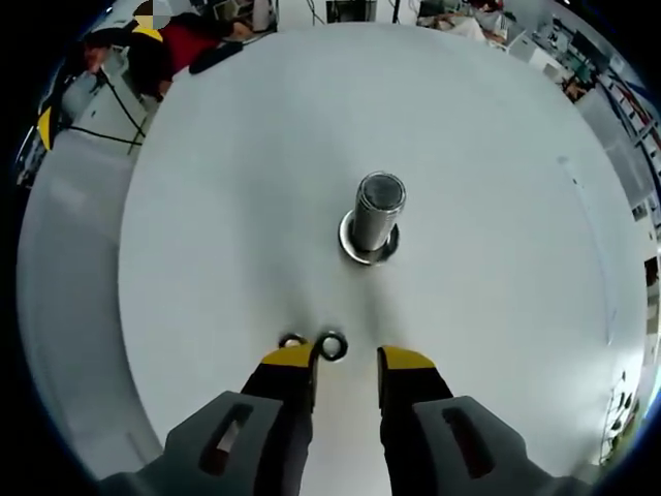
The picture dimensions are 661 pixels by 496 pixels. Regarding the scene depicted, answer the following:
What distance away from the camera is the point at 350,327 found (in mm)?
128

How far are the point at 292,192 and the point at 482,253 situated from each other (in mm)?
147

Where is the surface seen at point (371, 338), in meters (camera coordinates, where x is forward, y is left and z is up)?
(0.125, -0.020, -0.052)

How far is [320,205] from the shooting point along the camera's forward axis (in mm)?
148

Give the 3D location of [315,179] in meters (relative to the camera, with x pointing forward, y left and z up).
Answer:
(0.154, 0.017, 0.054)

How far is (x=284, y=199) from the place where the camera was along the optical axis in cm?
15.0

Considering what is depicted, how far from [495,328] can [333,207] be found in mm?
148

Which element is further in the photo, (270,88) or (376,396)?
(270,88)

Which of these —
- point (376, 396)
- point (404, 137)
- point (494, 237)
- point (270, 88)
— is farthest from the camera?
point (270, 88)

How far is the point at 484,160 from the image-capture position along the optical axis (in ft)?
0.53

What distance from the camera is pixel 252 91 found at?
19.1 centimetres

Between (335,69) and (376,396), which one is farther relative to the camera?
(335,69)

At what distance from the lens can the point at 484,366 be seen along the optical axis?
0.382 feet

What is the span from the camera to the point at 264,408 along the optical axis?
56 millimetres

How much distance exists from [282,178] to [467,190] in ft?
0.48

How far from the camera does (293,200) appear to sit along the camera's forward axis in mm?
150

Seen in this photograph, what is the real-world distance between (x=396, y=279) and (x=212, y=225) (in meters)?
0.14

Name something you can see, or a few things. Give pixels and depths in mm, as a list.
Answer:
- washer [369,249]: 120 mm
